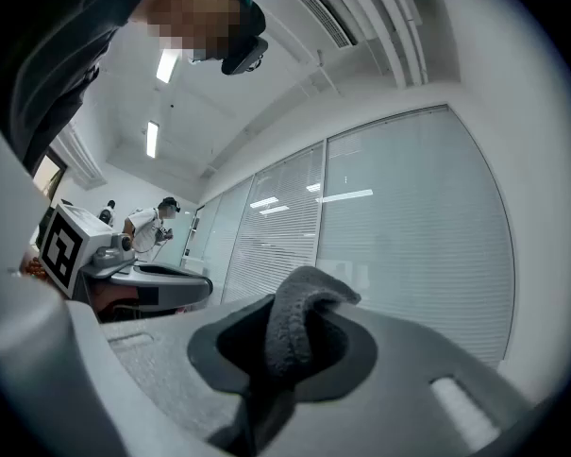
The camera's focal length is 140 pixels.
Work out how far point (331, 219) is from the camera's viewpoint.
948 mm
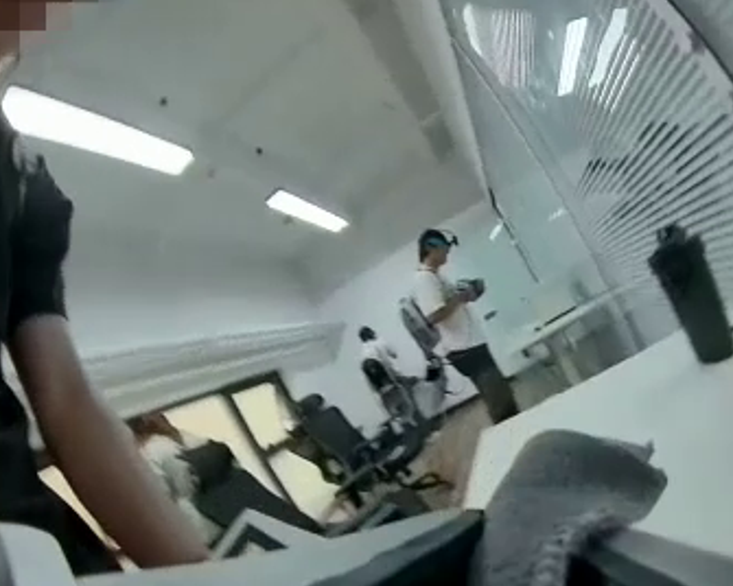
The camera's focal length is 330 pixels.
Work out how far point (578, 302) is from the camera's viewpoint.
1776 mm
